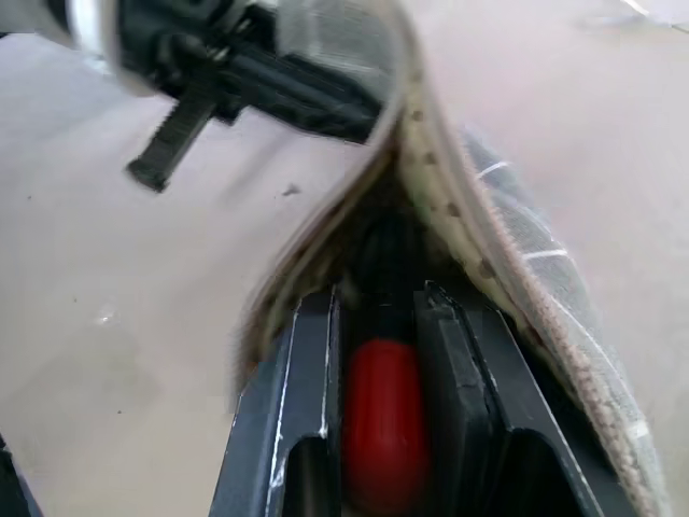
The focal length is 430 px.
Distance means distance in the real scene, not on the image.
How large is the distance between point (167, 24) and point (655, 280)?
0.695ft

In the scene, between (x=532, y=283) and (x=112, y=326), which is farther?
(x=112, y=326)

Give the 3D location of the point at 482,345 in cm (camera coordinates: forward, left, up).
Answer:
(6.5, -2.2, -1.3)

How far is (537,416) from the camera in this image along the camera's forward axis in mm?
56

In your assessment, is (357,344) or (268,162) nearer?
(357,344)

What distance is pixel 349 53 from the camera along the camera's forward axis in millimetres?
132

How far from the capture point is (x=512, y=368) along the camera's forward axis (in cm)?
6.2

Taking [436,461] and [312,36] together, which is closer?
[436,461]

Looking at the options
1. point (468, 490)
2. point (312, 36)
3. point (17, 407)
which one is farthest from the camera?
point (17, 407)

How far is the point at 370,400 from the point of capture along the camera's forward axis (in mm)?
68

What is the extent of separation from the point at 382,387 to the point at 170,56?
0.134m

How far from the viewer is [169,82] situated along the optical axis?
153 millimetres

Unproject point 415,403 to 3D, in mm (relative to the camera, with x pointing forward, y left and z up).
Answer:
(69, -12, -24)

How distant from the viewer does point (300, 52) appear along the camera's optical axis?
0.458ft

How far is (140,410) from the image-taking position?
0.191 meters

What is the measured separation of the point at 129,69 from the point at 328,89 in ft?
0.233

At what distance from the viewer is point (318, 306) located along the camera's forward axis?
78 mm

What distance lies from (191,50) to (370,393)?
13.0 centimetres

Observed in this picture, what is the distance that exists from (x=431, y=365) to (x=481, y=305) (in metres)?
0.015

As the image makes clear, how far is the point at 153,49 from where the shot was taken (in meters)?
0.141

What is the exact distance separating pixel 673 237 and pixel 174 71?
0.216 metres

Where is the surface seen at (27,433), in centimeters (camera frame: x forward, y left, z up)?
(19.3, 14.4, -8.0)

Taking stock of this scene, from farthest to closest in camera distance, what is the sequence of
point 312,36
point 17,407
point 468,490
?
1. point 17,407
2. point 312,36
3. point 468,490
